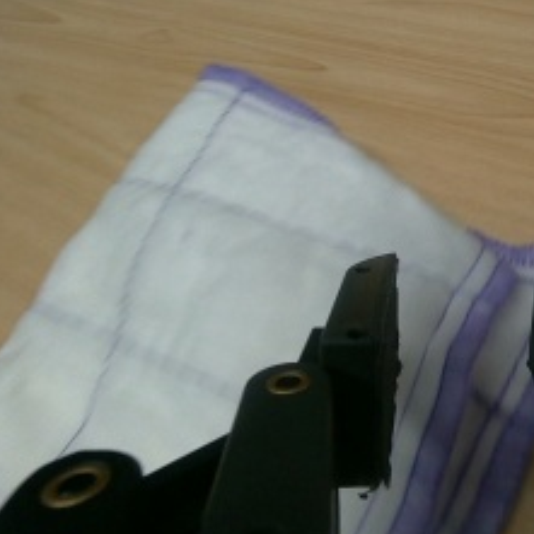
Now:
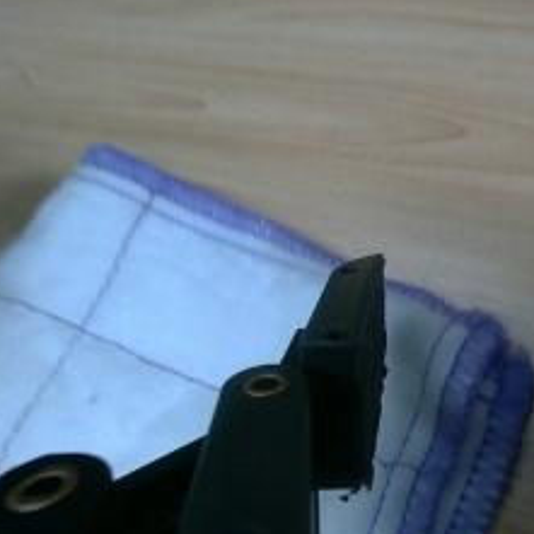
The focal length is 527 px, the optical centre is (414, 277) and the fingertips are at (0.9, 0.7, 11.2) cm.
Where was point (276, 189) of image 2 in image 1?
[387, 143]
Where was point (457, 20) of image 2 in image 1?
out of view
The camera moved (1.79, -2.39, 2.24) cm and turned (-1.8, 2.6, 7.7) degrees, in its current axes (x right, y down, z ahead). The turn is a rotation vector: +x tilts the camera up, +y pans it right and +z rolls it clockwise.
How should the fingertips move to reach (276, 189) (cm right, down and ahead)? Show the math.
In image 1: (387, 143)
Lens distortion: small
With the camera's turn undone = (387, 143) rotated by (1.8, -2.6, -7.7) degrees = (344, 131)
Disparity in x = 344 - 276 = 68 px
Pixels from centre = 344 - 414 = -70 px
Depth = (focal length · move right - pixels from centre · move ahead) / disparity = (527 · 1.79 - (-70) · 2.24) / 68 = (943.33 - (-156.8)) / 68 = 1100.13 / 68 = 16.2 cm
Right of the camera = (x - centre x) · depth / focal length = (276 - 414) · 16.2 / 527 = -4.2 cm
Down from the camera = (y - centre y) · depth / focal length = (189 - 277) · 16.2 / 527 = -2.7 cm
From the fingertips = (right, down, depth) - fingertips = (-4.2, -2.7, 16.2) - (0.9, 0.7, 11.2) = (-5.1, -3.4, 5.0) cm
Is that point where the fingertips would close? no
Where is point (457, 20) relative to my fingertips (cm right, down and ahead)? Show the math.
In image 1: out of view, so can't triangulate
Depth by eye ≈ 18.4 cm
Right of the camera = (x - centre x) · depth / focal length = (457 - 414) · 18.4 / 527 = 1.5 cm
Down from the camera = (y - centre y) · depth / focal length = (20 - 277) · 18.4 / 527 = -9.0 cm
From the fingertips = (right, down, depth) - fingertips = (1.5, -9.0, 18.4) - (0.9, 0.7, 11.2) = (0.6, -9.7, 7.2) cm
Is that point where the fingertips would close? no
